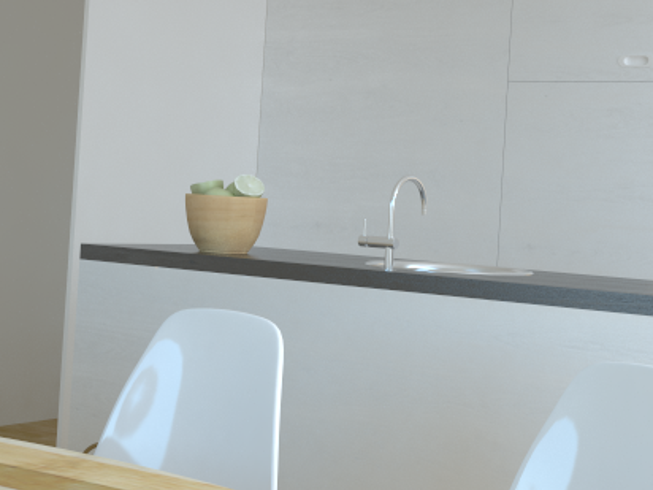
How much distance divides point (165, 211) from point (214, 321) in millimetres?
2745

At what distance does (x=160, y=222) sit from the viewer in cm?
513

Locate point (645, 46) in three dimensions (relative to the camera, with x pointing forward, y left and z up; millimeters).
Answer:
(4613, -1069, 662)

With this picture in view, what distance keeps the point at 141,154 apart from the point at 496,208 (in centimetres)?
128

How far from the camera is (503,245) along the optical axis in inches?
194

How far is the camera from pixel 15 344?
6.43 metres

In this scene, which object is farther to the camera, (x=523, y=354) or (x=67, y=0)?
(x=67, y=0)

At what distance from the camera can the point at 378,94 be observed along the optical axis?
5232 millimetres

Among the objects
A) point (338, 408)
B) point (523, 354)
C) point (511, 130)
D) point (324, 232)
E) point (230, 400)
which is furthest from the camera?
point (324, 232)

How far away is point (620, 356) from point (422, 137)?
2461mm

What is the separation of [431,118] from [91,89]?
1.22 meters

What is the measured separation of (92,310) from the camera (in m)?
3.57

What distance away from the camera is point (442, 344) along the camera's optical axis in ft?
9.78

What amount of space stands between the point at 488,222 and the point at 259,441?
276 centimetres

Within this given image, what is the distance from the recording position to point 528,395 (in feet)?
9.39

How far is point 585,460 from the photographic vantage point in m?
1.96

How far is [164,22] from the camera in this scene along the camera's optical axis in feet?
16.6

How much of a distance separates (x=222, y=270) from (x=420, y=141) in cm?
194

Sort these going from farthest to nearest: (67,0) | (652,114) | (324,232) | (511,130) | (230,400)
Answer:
(67,0)
(324,232)
(511,130)
(652,114)
(230,400)

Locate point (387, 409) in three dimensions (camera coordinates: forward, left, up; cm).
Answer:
(306, -13, -36)

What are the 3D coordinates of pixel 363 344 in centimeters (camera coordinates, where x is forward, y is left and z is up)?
(310, -8, -22)

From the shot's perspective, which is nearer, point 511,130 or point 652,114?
point 652,114
